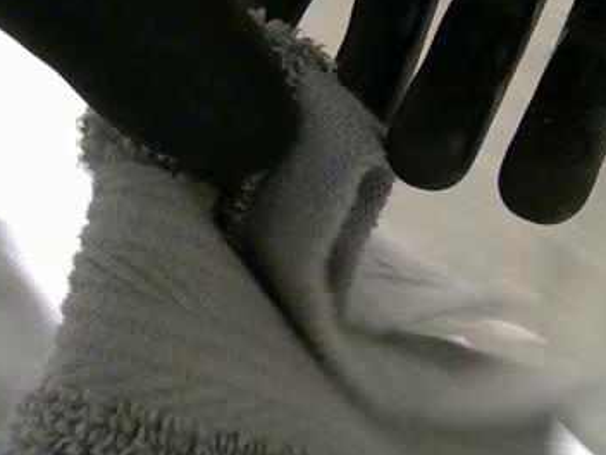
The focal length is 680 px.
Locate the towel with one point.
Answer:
[216, 400]

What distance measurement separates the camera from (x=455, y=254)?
0.634 meters

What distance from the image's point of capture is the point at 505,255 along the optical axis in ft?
1.984

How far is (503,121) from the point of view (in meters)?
0.615

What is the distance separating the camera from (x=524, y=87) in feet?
1.986

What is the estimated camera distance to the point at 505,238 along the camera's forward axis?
0.606 m

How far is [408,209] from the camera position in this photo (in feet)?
2.186
